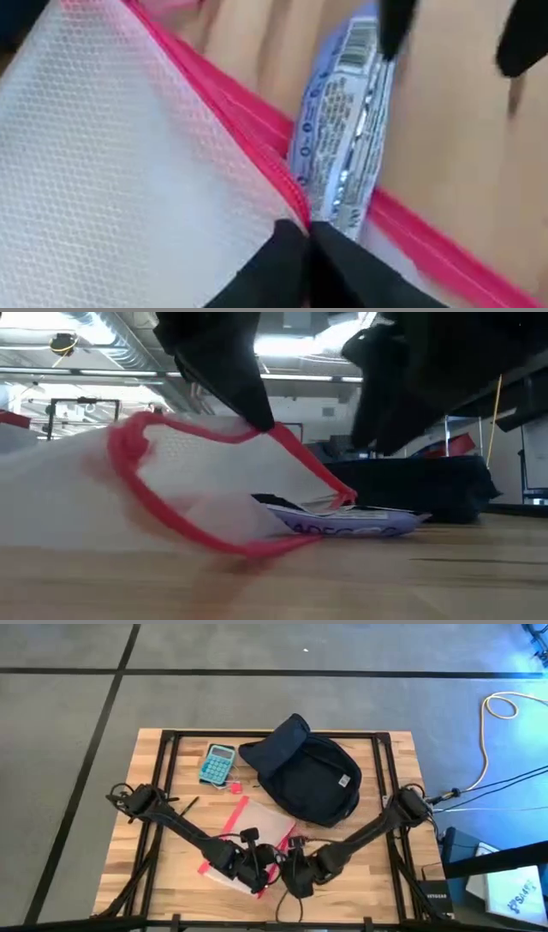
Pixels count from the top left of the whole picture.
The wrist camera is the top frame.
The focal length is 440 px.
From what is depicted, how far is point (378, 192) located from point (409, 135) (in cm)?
3.2

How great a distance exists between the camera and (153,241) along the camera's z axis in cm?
21.3

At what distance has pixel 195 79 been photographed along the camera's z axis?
0.763ft

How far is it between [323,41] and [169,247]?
131 mm

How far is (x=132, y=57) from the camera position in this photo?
24.1 cm

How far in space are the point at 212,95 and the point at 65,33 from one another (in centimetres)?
9.7

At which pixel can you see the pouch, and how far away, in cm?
(83, 181), 22.8 cm

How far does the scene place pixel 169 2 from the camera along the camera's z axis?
0.828 ft

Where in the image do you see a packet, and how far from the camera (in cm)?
(339,127), 19.0 cm

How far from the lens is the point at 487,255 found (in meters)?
0.19

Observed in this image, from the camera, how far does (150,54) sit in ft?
0.79

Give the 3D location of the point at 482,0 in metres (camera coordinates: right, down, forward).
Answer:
(0.106, -0.078, 0.229)

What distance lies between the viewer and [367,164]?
19.0cm

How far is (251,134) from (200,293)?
8.2 centimetres

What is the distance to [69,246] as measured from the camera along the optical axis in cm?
21.8

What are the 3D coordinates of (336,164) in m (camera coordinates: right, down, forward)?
(0.027, 0.004, 0.188)
